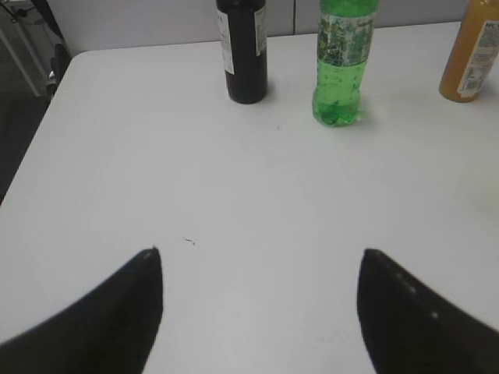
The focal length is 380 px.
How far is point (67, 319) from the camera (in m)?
0.079
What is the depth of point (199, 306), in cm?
32.9
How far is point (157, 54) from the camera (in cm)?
60.0
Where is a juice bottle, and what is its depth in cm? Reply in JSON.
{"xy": [472, 58], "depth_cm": 45.8}
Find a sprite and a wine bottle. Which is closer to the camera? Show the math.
Sprite: pixel (341, 65), depth ≈ 41.7 cm
Wine bottle: pixel (243, 54), depth ≈ 46.7 cm
Compare the depths: 41.7 < 46.7
Closer to the camera: sprite
